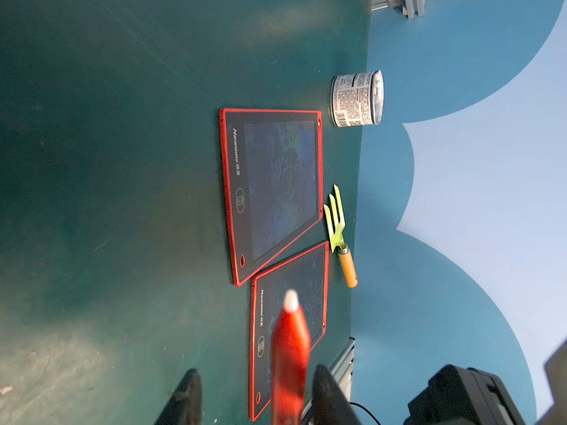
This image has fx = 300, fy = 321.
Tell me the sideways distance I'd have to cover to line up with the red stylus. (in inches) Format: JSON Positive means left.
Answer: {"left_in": -0.3}
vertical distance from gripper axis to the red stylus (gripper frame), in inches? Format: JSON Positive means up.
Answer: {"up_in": -0.4}
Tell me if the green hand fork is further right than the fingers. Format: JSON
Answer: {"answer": true}
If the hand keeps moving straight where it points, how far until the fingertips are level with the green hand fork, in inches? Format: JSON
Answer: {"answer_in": 14.3}
